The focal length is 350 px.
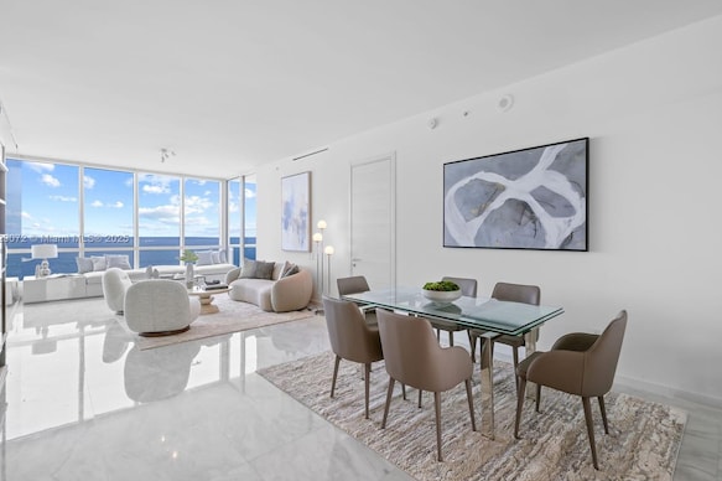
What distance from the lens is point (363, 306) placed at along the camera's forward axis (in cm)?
307

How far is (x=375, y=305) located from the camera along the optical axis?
2819 mm

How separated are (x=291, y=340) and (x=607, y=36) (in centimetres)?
425

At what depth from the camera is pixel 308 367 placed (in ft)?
11.0

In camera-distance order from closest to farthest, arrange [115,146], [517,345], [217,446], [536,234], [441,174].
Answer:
[217,446]
[517,345]
[536,234]
[441,174]
[115,146]

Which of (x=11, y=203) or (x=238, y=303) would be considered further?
(x=238, y=303)

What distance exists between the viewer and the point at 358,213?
5.35 metres

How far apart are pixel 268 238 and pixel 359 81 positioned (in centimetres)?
483

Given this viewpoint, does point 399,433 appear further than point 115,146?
No

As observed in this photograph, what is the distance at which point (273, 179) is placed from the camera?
292 inches

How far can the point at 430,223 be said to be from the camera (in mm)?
4329

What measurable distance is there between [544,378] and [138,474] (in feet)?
7.52

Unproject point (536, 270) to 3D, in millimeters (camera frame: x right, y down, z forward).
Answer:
(1723, 297, 3399)

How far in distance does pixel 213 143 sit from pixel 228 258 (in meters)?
3.89

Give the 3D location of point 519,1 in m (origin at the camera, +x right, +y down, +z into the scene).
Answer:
(1.06, -1.60, 2.32)

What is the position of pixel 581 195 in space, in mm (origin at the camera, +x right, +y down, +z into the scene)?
(1938, -397, 3041)

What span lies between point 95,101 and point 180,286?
237cm

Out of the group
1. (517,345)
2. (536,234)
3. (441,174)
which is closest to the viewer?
(517,345)

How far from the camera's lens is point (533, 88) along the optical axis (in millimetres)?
3417

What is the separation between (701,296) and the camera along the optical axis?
254 centimetres

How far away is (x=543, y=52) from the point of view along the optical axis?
295cm

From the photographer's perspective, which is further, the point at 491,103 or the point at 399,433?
the point at 491,103

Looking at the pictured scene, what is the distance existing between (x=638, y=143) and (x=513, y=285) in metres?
1.52
